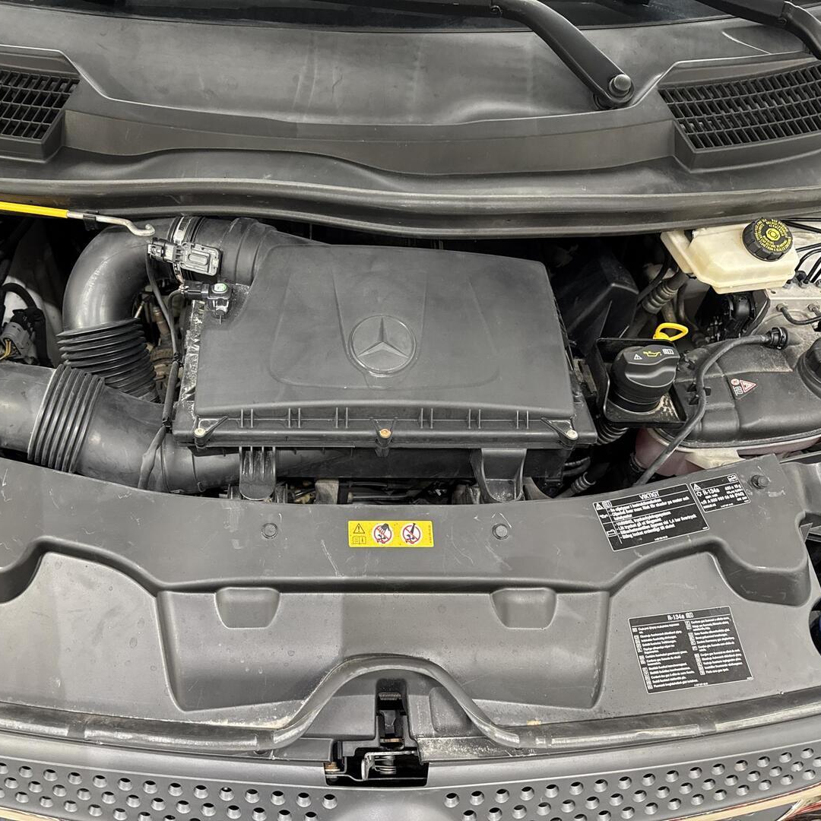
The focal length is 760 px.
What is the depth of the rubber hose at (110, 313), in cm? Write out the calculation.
Edge pixels: (112, 227), (124, 392)
Physical size ≈ 19.4 cm
Size in the image = sqrt((124 - 112)^2 + (392 - 227)^2) = 165 px
Distance = focal length * physical size / size in the image = 760 * 19.4 / 165 = 89.4 cm
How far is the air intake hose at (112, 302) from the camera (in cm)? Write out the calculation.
Edge pixels: (112, 227), (122, 391)
Physical size ≈ 19.3 cm
Size in the image = sqrt((122 - 112)^2 + (391 - 227)^2) = 164 px
Distance = focal length * physical size / size in the image = 760 * 19.3 / 164 = 89.4 cm
